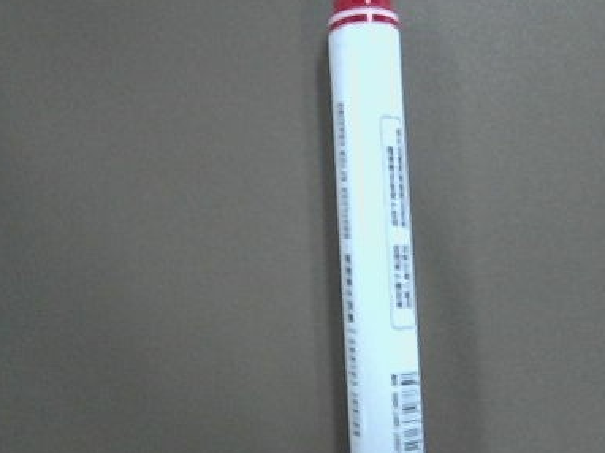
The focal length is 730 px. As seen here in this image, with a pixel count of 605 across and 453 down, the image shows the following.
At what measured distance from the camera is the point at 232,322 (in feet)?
0.542

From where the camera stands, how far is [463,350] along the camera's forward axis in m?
0.165

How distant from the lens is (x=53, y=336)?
0.544 feet

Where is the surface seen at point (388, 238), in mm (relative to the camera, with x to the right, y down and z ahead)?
(18, 2, 151)

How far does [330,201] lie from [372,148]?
0.068ft

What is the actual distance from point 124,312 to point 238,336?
0.026 metres

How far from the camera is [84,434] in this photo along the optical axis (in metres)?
0.163

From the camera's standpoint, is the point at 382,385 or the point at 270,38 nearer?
the point at 382,385

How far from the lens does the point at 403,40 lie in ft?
0.569

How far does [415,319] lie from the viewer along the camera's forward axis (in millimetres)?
166

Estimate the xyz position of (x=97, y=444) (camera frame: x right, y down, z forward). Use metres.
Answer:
(-0.045, 0.048, 0.163)

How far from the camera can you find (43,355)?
0.165 meters

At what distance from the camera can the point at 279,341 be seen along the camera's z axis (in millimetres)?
164

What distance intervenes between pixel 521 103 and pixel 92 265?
106 mm

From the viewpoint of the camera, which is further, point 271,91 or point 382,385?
point 271,91

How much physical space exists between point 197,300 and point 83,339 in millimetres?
26

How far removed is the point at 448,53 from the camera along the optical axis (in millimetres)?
173

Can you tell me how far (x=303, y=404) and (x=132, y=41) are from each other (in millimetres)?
92

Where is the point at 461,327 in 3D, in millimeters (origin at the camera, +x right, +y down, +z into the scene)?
(36, 23, 165)

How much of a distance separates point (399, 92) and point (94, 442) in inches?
3.98
